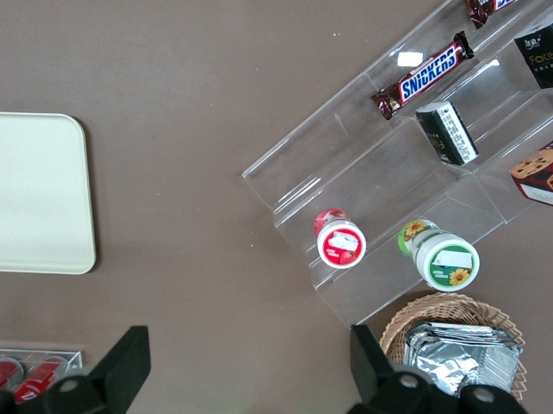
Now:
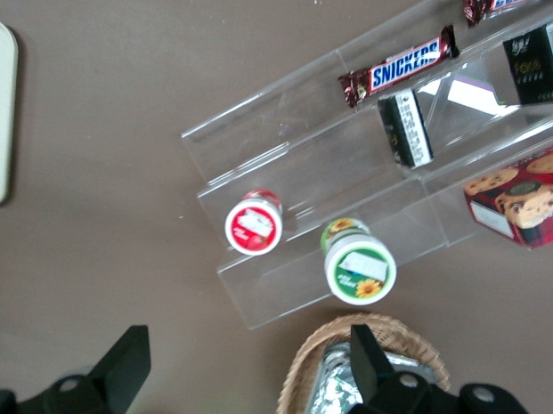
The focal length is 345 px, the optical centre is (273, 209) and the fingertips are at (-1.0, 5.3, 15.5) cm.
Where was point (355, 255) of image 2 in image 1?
[444, 252]
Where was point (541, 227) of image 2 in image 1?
out of view
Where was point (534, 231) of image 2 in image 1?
out of view
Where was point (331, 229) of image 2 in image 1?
[407, 232]
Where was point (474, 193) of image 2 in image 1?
[523, 177]
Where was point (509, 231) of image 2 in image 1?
out of view
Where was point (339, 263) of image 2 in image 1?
[432, 261]
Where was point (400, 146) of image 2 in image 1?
[447, 149]
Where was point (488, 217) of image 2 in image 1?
[541, 195]
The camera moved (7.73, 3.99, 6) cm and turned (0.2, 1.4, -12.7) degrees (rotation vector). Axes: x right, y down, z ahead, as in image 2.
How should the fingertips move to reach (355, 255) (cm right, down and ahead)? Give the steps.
Match in image 1: (444, 252)
Lens distortion: small
With the camera's turn undone = (444, 252) rotated by (-0.2, -1.4, 12.7) degrees = (420, 288)
Disparity in x = 420 - 355 = 65 px
Pixels from centre = 420 - 273 = 147 px
Depth = (focal length * move right - pixels from centre * move ahead) / disparity = (345 * 7.73 - 147 * 6) / 65 = (2666.85 - 882) / 65 = 1784.85 / 65 = 27.5 cm
Right of the camera = (x - centre x) * depth / focal length = (355 - 273) * 27.5 / 345 = 6.5 cm
Down from the camera = (y - centre y) * depth / focal length = (255 - 209) * 27.5 / 345 = 3.7 cm
Offset = (right, down, depth) - fingertips = (6.5, 3.7, 27.5) - (-1.0, 5.3, 15.5) = (7.5, -1.6, 12.0) cm
Between the fingers? no
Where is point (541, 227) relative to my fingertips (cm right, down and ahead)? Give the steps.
Match in image 1: out of view, so can't triangulate
Depth ≈ 25.6 cm
Right of the camera ≈ 20.3 cm
Down from the camera ≈ 1.3 cm
Offset = (right, down, depth) - fingertips = (20.3, 1.3, 25.6) - (-1.0, 5.3, 15.5) = (21.3, -4.0, 10.1) cm
Between the fingers? no
